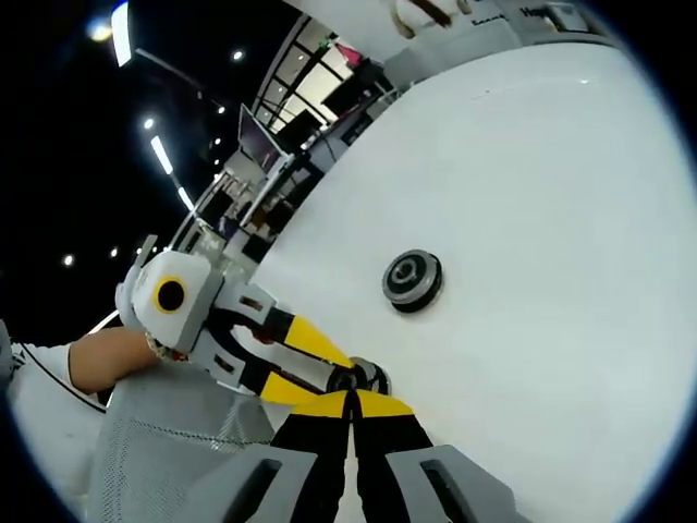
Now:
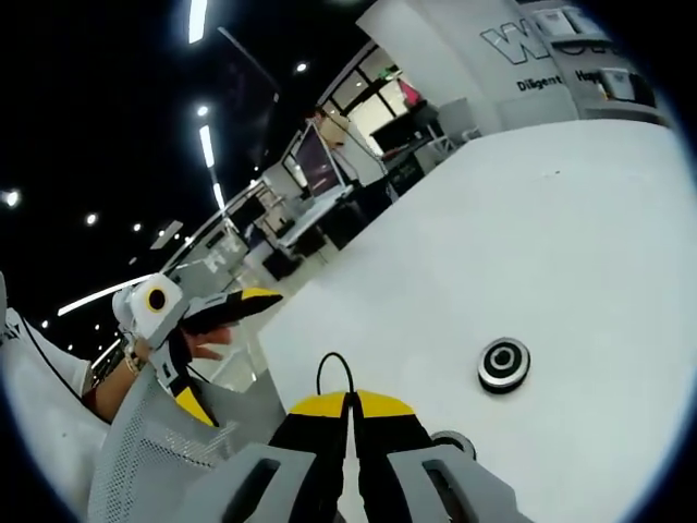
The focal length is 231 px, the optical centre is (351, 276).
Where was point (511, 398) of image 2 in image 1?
[422, 315]
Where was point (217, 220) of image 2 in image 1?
[190, 222]
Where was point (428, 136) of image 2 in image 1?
[377, 92]
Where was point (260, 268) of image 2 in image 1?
[241, 257]
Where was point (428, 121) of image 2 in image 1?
[375, 78]
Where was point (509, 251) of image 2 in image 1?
[428, 172]
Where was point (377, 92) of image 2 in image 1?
[319, 61]
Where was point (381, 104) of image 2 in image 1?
[327, 72]
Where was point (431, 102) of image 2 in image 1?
[374, 59]
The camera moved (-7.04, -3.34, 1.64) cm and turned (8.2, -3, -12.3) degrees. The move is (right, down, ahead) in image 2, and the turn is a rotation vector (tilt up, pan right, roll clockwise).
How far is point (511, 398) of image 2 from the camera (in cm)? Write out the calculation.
Match in image 1: (422, 315)
Lens distortion: too large to triangulate
Depth by eye ≈ 12.3 cm
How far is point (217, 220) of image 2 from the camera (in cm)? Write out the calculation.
Match in image 1: (190, 222)
Lens distortion: too large to triangulate
Depth by eye ≈ 436.5 cm
